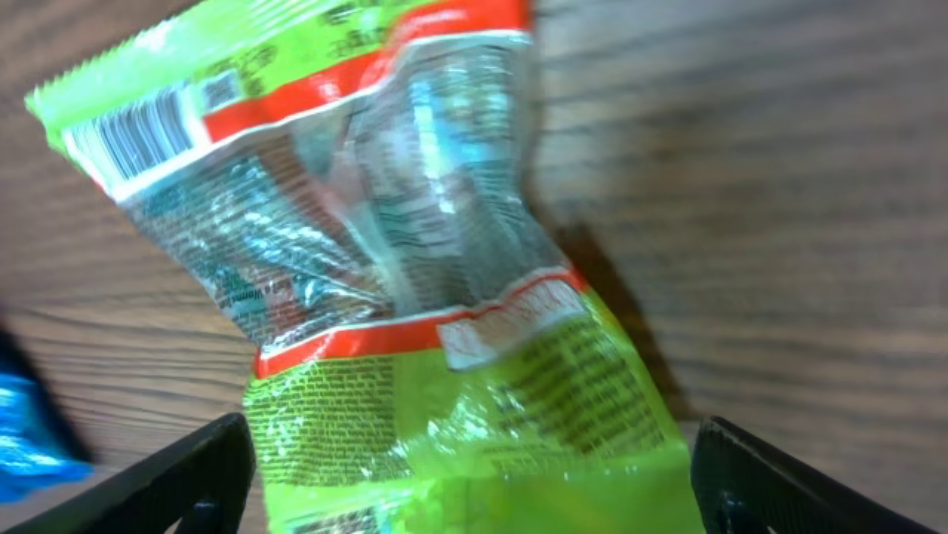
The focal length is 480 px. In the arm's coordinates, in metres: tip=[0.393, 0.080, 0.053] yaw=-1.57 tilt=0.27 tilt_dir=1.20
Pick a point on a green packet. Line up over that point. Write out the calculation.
Green packet: at (501, 445)
Going straight down, the gripper lands at: (495, 372)
Gap right in the image: about 0.003 m
Gap up in the image: about -0.018 m
Image right, in the arm's axes = (cos(yaw), sin(yaw)) = (cos(-1.57), sin(-1.57)) = (0.001, -1.000)
Image up, in the arm's axes = (-sin(yaw), cos(yaw)) = (1.000, 0.001)
Move = gap right * image right + gap up * image up = 0.003 * (0.001, -1.000) + (-0.018) * (1.000, 0.001) = (-0.018, -0.003) m
New position = tip + move = (0.393, 0.080) + (-0.018, -0.003) = (0.375, 0.077) m
Length of the move = sqrt((-0.018)^2 + (-0.003)^2) = 0.018 m
Lined up before the move (within 0.02 m)? 0.018 < 0.02, so yes
